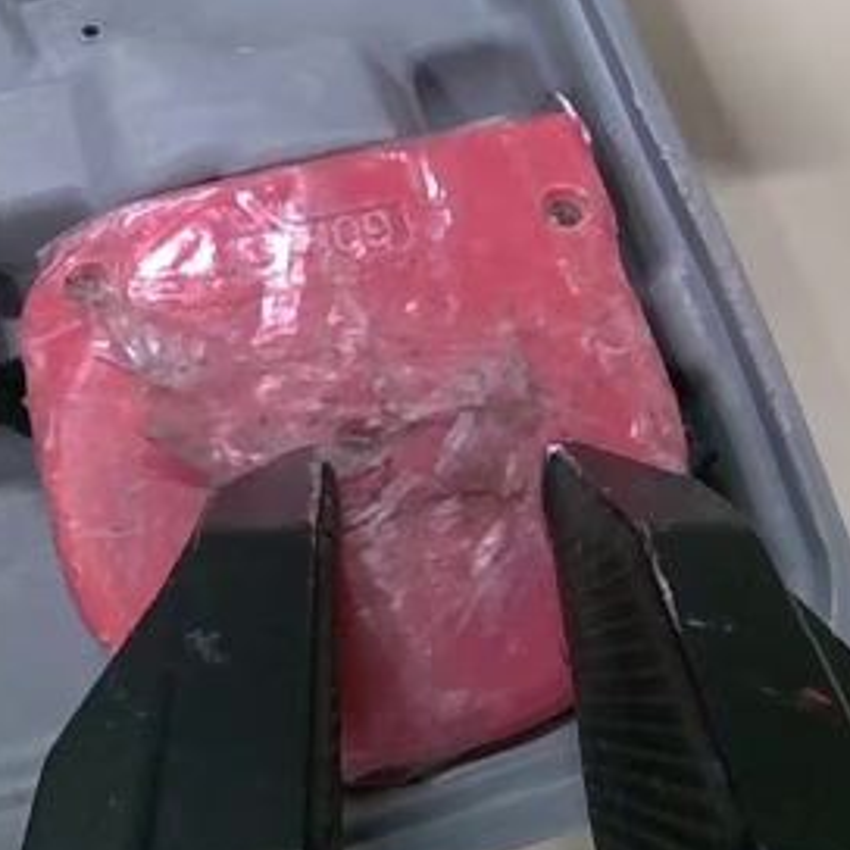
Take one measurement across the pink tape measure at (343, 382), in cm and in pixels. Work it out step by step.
Real span ~ 5.3 cm
Edge pixels: (285, 163), (445, 764)
Span in the image = sqrt((445 - 285)**2 + (764 - 163)**2) = 622 px
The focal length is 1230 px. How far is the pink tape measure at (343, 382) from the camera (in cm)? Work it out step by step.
Depth = focal length * real span / span in the image = 1230 * 5.3 / 622 = 10.5 cm
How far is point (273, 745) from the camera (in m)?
0.064
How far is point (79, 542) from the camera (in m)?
0.100
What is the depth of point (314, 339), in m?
0.104
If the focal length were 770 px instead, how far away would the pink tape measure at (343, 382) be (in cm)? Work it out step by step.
Depth = focal length * real span / span in the image = 770 * 5.3 / 622 = 6.6 cm
